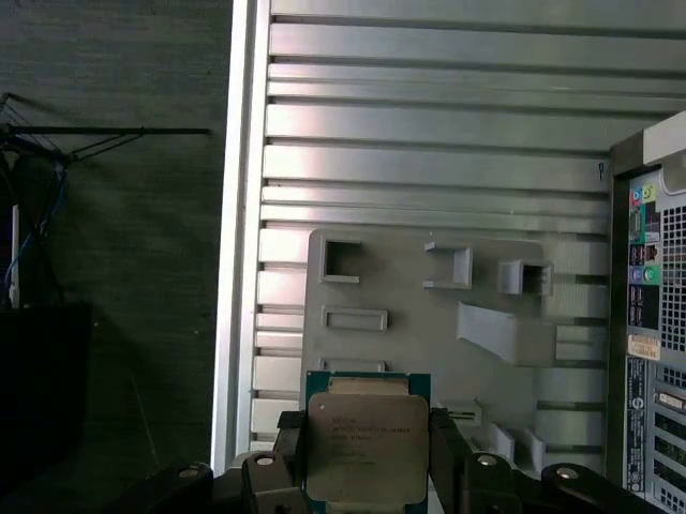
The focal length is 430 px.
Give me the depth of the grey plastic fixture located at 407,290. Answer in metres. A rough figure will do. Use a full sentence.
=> The range from the camera to the grey plastic fixture located at 407,290 is 0.39 m.
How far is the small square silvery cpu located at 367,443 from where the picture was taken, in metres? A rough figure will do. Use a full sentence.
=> In camera coordinates, the small square silvery cpu located at 367,443 has a depth of 0.15 m.
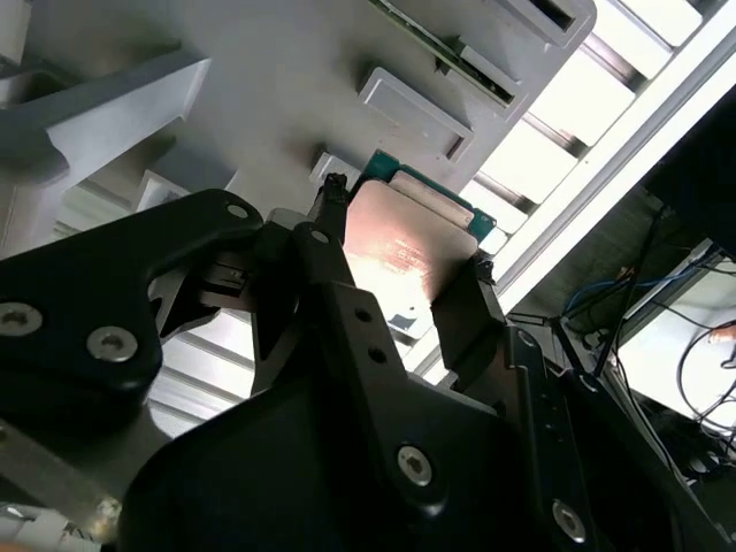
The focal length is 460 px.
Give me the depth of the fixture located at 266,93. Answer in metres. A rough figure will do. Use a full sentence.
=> The range from the camera to the fixture located at 266,93 is 0.22 m.
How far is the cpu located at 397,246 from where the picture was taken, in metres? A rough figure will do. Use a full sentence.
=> In camera coordinates, the cpu located at 397,246 has a depth of 0.14 m.
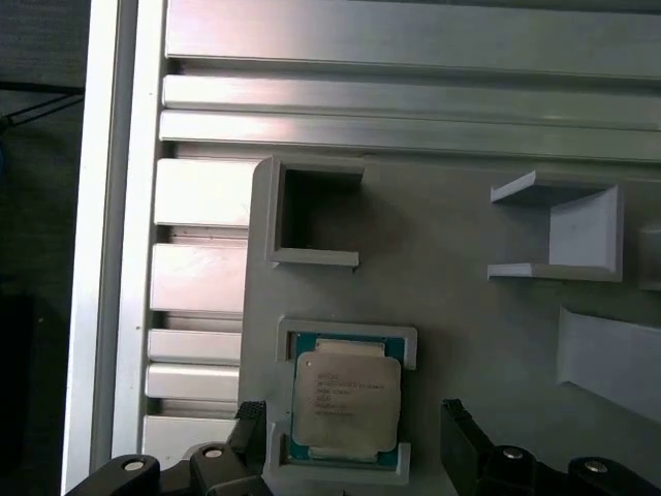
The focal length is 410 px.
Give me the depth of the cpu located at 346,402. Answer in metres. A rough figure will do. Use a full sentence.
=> The range from the camera to the cpu located at 346,402 is 0.17 m.
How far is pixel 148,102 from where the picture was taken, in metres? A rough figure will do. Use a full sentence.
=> In camera coordinates, pixel 148,102 has a depth of 0.19 m.
